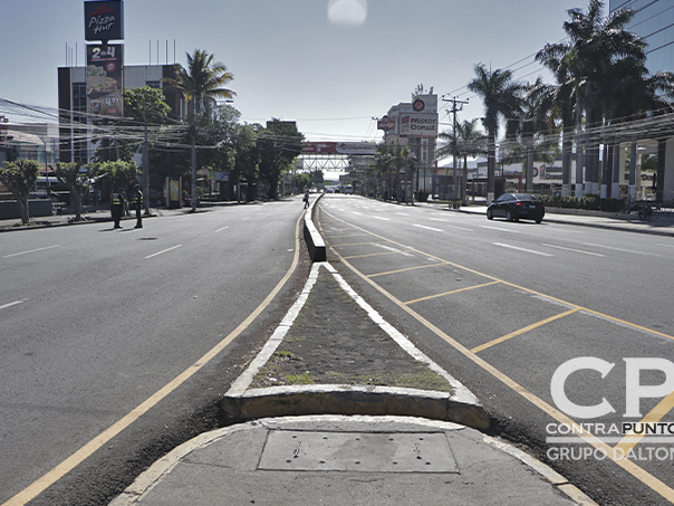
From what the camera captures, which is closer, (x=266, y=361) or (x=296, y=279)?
(x=266, y=361)

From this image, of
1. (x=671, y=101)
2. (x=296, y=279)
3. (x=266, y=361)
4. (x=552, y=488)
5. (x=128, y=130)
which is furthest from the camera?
(x=128, y=130)

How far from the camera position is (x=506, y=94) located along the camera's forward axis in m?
58.6

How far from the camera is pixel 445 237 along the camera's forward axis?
800 inches

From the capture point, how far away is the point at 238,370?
561 cm

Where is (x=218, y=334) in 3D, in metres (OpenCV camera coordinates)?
(-1.50, 1.03, 7.06)

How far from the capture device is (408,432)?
164 inches

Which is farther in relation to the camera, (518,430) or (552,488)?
(518,430)

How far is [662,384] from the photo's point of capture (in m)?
5.17

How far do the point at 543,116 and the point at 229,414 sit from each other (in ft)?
166

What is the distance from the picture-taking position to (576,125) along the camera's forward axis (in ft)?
150

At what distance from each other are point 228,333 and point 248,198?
72.5 m

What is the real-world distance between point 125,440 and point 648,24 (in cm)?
5928

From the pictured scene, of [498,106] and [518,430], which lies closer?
[518,430]

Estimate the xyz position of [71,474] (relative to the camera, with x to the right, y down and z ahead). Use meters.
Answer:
(-1.68, 1.40, 3.56)

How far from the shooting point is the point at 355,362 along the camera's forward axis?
18.6 feet

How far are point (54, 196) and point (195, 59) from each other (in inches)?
728

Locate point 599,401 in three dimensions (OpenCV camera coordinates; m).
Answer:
(2.24, 1.26, 4.77)

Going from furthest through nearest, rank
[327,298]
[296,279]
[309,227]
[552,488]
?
[309,227] > [296,279] > [327,298] > [552,488]

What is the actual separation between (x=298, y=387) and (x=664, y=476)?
107 inches

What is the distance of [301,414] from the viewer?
4.58m

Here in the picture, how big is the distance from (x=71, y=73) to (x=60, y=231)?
61.9 meters

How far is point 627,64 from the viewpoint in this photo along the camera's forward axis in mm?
41054
